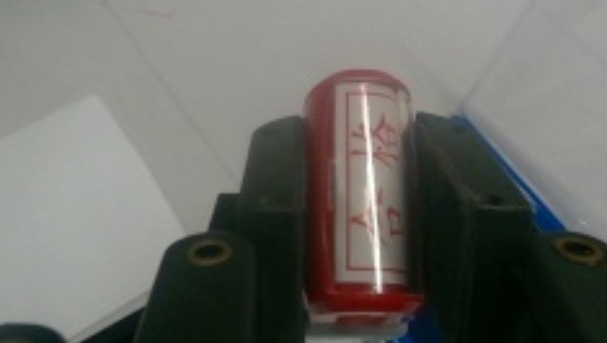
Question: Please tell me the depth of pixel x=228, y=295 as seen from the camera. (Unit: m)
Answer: The depth is 0.063 m.

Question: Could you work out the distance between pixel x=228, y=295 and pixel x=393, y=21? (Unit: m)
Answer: I'd say 0.255 m.

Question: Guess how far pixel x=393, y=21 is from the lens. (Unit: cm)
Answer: The camera is 29.3 cm from pixel x=393, y=21.

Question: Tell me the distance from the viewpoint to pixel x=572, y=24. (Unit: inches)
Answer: 8.0 in or so.

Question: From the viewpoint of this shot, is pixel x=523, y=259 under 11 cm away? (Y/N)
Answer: Y.

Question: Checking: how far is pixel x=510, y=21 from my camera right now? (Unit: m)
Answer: 0.291 m.

